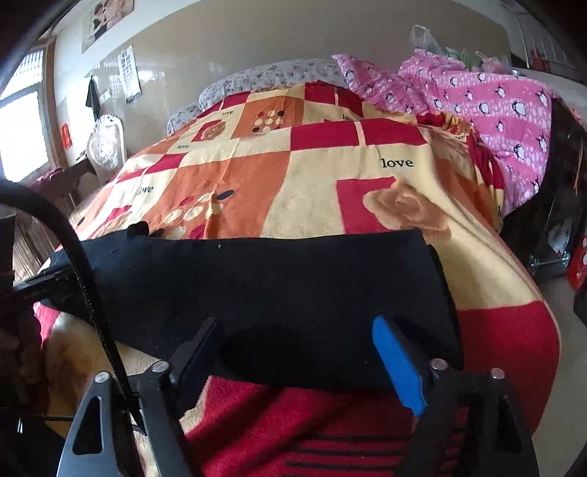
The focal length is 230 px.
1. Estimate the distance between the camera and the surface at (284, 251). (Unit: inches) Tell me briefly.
About 6.4 inches.
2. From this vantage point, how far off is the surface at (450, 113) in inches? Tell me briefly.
25.1 inches from the camera.
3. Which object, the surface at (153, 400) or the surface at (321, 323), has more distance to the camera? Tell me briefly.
The more distant is the surface at (321, 323).
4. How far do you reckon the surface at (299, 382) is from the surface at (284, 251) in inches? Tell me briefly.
roughly 3.5 inches
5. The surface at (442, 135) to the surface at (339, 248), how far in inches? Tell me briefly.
I'd say 24.1 inches.
